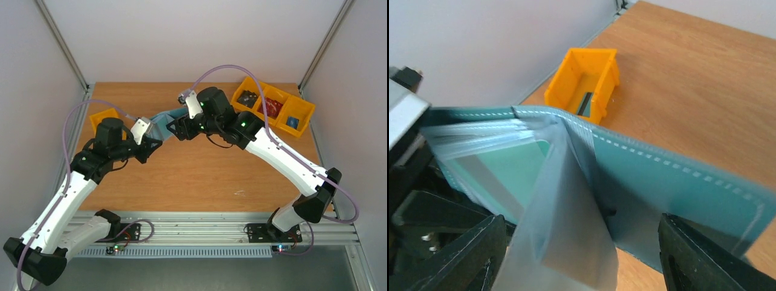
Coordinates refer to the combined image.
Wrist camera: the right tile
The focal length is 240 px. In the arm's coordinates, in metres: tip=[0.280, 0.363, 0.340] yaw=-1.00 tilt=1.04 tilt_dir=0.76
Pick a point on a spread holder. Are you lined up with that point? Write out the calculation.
Spread holder: at (679, 188)
Where the gripper would land if lowered straight down: (646, 274)
Gap right in the image ≈ 0.038 m
Gap up in the image ≈ 0.008 m
Image right, in the arm's axes = (cos(yaw), sin(yaw)) = (cos(-1.00), sin(-1.00)) = (0.540, -0.841)
Image up, in the arm's axes = (-sin(yaw), cos(yaw)) = (0.841, 0.540)
Move = gap right · image right + gap up · image up = 0.038 · (0.540, -0.841) + 0.008 · (0.841, 0.540) = (0.027, -0.028) m
New position = tip + move = (0.280, 0.363) + (0.027, -0.028) = (0.307, 0.335) m
Length of the move = √(0.027² + (-0.028)²) = 0.039 m
Lined up (within 0.02 m)? 0.039 ≥ 0.02, so no
